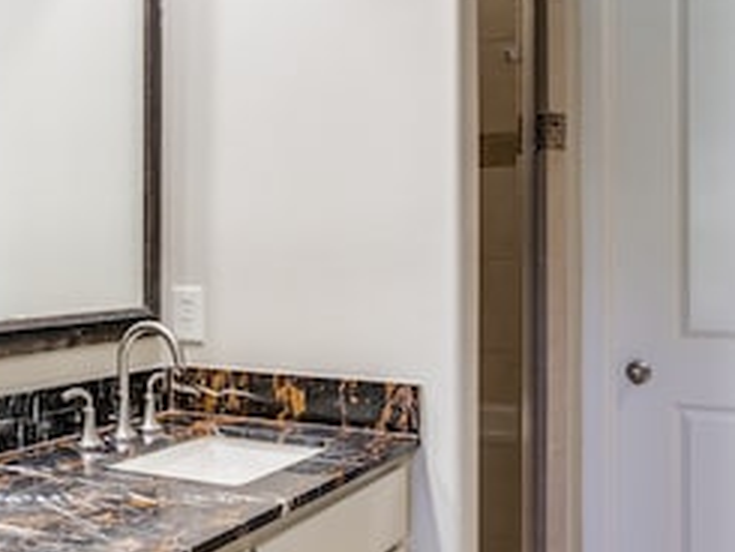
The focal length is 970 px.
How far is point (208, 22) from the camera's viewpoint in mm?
1993

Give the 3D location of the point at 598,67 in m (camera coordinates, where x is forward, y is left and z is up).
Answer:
(2.87, -0.63, 0.59)

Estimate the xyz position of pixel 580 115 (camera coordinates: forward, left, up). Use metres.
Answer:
(2.87, -0.58, 0.46)

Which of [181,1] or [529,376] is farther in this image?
[529,376]

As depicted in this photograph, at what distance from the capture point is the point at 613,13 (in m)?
2.88

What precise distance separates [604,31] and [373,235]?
4.41 feet

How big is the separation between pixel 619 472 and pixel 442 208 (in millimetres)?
1408

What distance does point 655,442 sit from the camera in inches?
114

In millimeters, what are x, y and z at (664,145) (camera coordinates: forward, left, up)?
(2864, -801, 367)

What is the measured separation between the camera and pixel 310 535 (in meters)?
1.45

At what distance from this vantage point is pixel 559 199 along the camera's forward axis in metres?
2.69

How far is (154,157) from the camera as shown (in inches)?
78.7

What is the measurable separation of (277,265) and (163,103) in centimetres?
43

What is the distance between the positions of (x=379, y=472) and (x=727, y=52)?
1.74 m

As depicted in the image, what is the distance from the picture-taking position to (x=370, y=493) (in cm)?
166

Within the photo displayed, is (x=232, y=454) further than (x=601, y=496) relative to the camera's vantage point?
No

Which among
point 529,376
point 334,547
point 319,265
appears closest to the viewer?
point 334,547

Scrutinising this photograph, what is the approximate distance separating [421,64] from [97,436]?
904 millimetres

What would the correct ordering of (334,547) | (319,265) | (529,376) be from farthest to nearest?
(529,376) → (319,265) → (334,547)

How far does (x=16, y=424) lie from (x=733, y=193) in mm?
2043

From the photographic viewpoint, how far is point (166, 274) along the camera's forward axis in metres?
2.04

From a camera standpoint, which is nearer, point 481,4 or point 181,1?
point 181,1

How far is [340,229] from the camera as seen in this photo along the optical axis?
6.22ft
